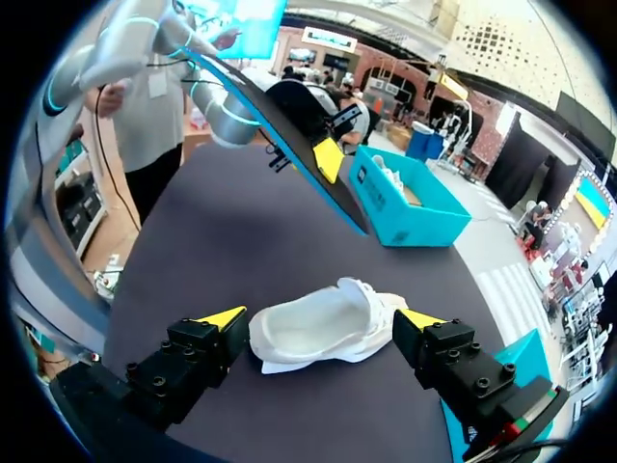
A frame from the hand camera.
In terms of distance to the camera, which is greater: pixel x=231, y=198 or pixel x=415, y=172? Pixel x=415, y=172.
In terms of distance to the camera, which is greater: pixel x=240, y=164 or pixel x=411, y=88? Pixel x=411, y=88.
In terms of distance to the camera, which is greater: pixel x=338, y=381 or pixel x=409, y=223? Pixel x=409, y=223.
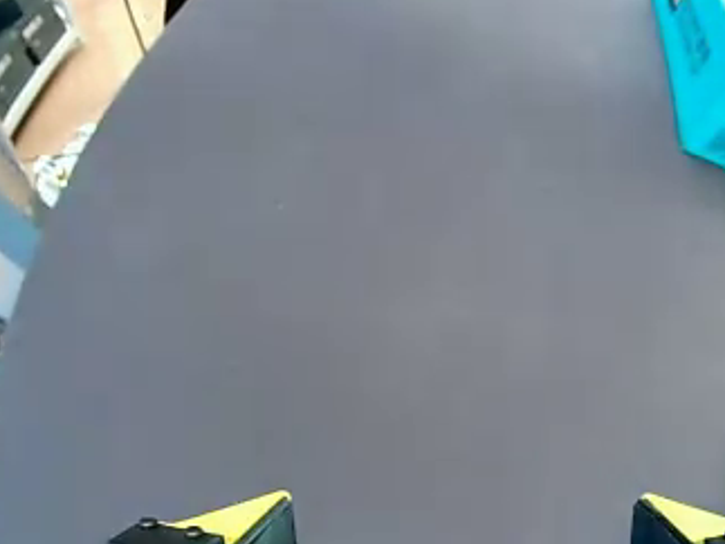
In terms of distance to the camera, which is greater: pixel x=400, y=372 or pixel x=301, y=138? Pixel x=301, y=138.
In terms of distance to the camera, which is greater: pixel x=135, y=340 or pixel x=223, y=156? Pixel x=223, y=156.
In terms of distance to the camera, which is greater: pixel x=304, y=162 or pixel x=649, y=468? Pixel x=304, y=162.
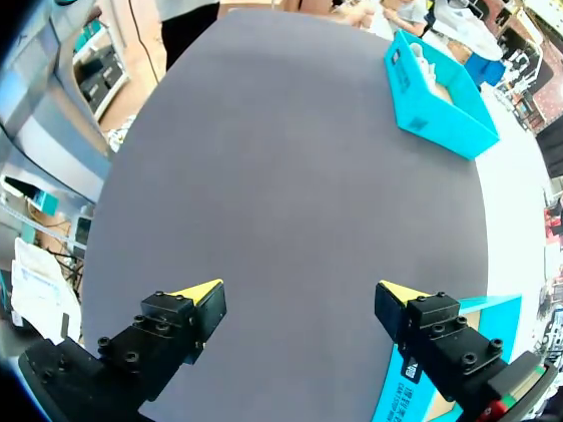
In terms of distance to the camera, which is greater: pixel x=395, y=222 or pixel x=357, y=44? Pixel x=357, y=44.
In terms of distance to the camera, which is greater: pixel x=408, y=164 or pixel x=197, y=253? Pixel x=408, y=164.
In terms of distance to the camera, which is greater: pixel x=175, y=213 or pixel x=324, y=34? Pixel x=324, y=34.
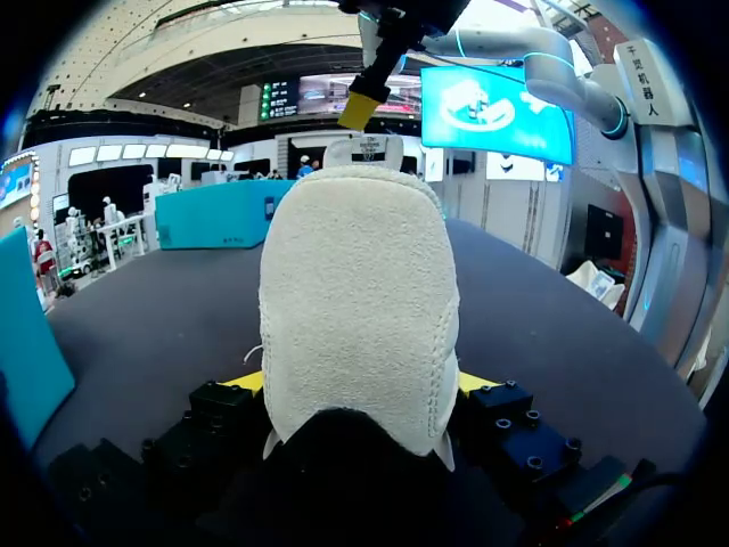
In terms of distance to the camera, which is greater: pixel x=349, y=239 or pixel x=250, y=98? Pixel x=250, y=98.
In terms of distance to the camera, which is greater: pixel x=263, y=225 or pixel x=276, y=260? Pixel x=263, y=225.
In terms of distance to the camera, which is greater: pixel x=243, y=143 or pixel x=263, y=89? Pixel x=243, y=143.
